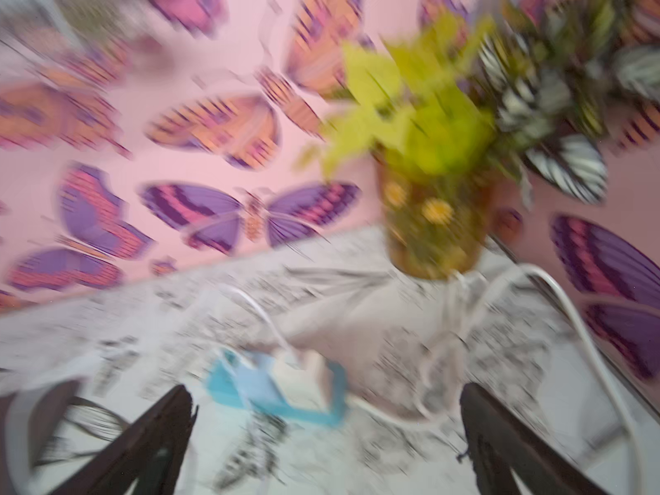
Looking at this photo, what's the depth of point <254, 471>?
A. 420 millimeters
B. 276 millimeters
B.
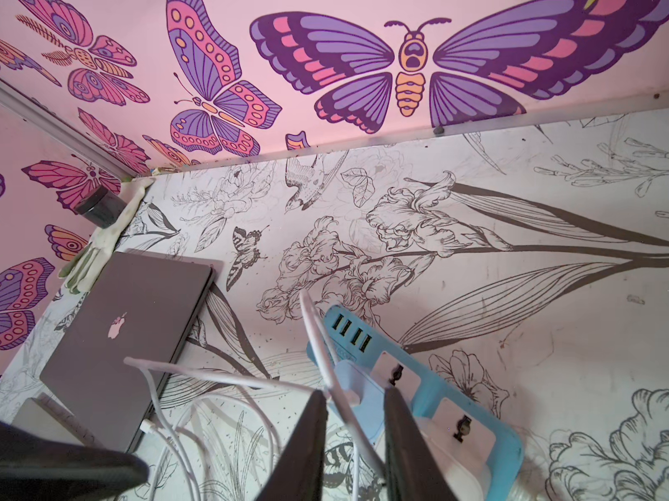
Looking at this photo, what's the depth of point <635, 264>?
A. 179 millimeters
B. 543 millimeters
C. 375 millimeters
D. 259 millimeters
A.
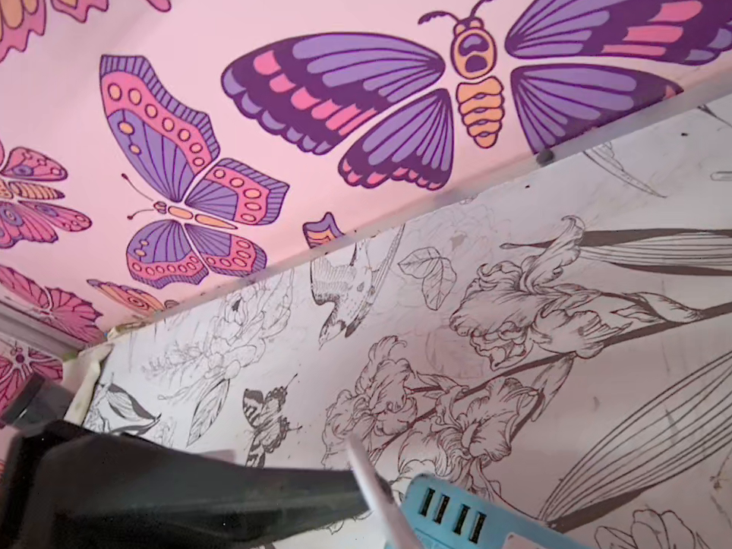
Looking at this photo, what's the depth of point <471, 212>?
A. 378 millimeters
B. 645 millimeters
A.
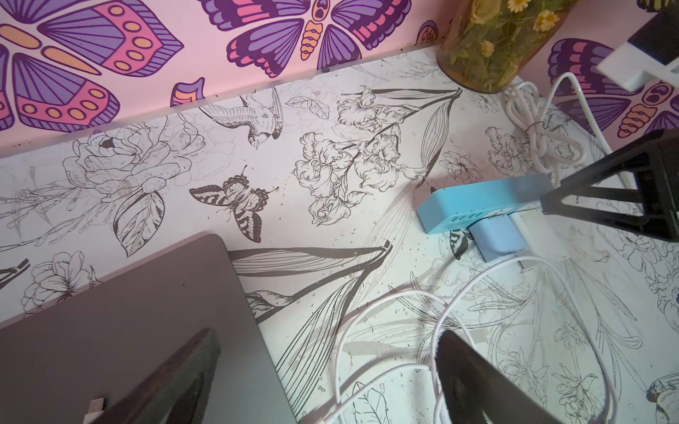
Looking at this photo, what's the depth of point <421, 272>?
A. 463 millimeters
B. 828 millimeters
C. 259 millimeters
C.
